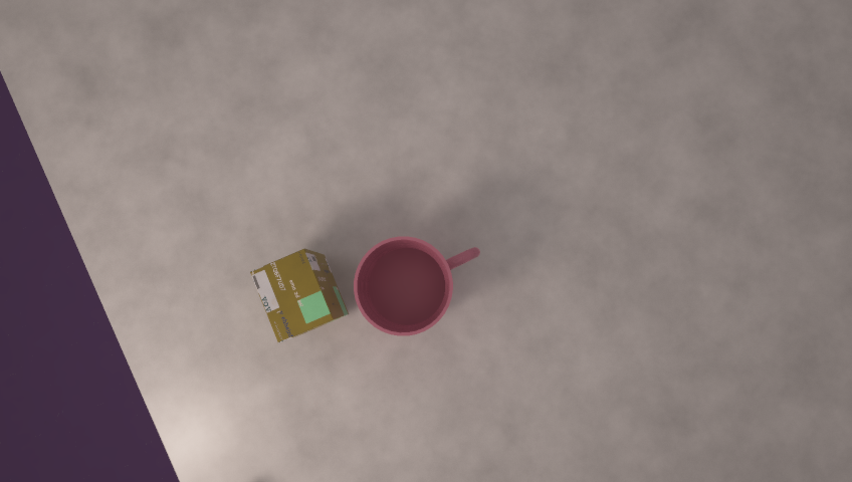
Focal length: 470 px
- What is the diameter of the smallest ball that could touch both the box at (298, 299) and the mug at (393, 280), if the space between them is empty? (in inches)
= 1.0
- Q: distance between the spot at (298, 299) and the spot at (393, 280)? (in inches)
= 4.6
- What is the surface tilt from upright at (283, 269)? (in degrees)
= 90
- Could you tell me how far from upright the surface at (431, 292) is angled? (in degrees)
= 90
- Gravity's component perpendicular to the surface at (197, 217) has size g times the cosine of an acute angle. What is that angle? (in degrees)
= 0
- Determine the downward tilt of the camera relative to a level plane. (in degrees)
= 84
